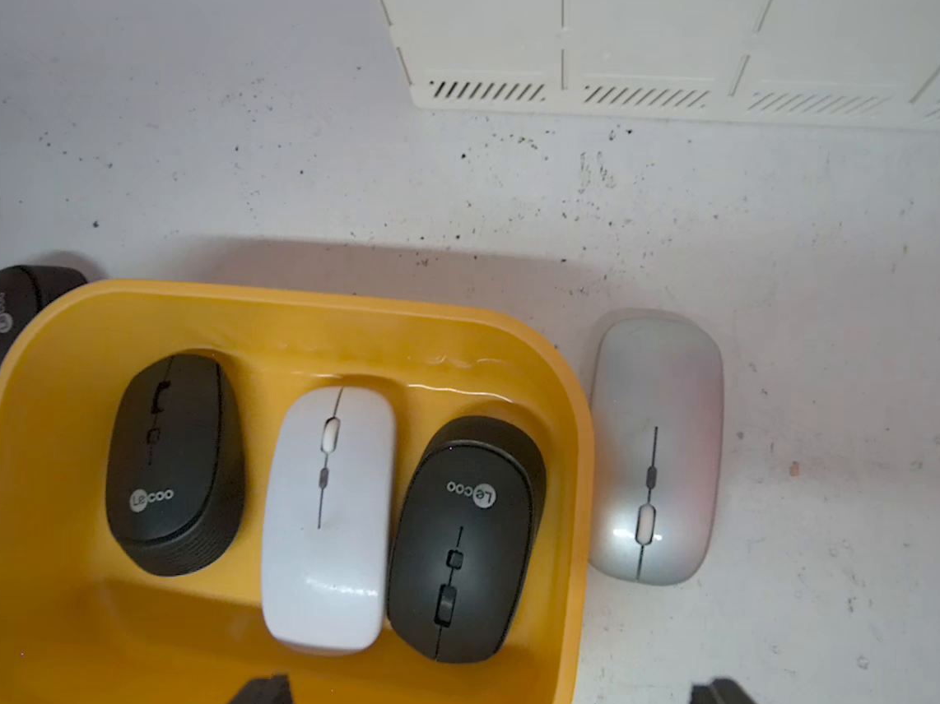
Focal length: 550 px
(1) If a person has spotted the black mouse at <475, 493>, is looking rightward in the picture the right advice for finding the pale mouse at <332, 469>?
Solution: no
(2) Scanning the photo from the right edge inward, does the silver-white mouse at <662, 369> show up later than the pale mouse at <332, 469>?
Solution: no
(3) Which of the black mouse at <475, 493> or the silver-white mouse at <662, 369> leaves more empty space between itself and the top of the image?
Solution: the black mouse
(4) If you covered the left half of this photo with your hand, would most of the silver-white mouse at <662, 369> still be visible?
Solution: yes
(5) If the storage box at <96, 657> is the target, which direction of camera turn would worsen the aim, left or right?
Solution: right
